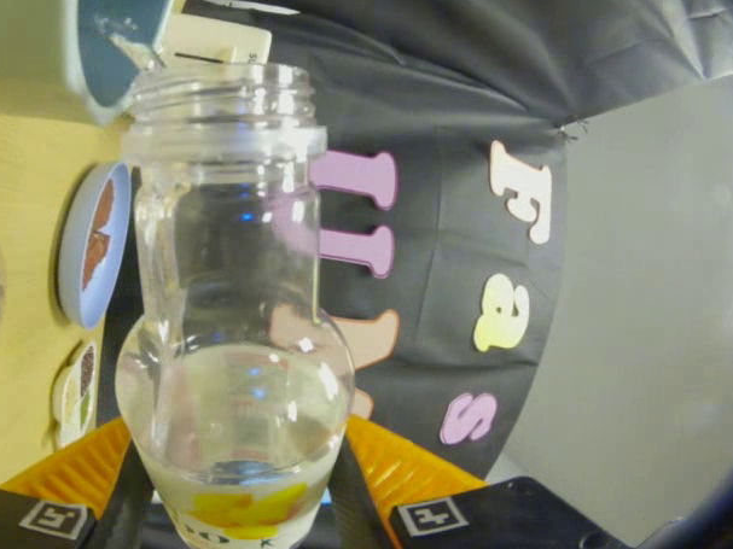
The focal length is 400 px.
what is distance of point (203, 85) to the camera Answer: 6.1 cm.
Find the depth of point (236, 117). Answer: 6.5 cm.
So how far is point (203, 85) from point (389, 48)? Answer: 107.1 cm.
